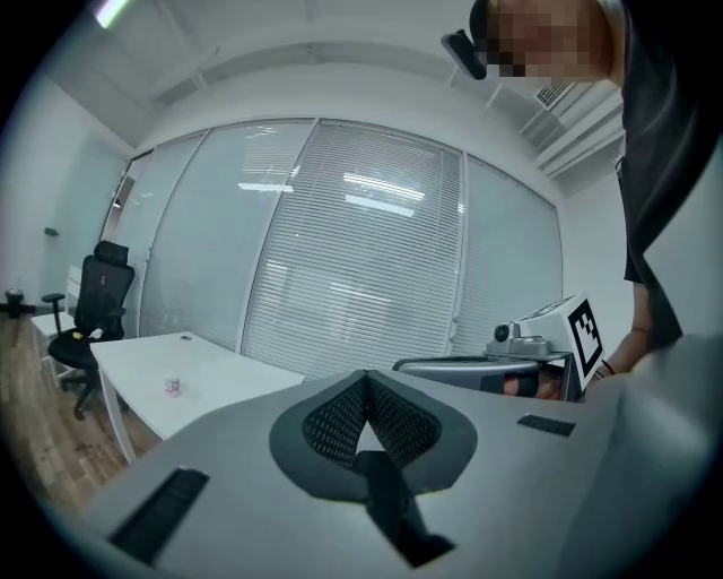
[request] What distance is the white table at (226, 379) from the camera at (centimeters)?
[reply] It's about 51.0 centimeters away.
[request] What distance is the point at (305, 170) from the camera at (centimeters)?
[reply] It's about 86.8 centimeters away.
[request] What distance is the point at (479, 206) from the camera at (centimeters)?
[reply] It's about 89.5 centimeters away.
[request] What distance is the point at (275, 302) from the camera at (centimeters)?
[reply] It's about 80.6 centimeters away.
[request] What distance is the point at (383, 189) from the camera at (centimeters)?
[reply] It's about 87.9 centimeters away.
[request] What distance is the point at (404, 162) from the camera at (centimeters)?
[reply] It's about 90.7 centimeters away.
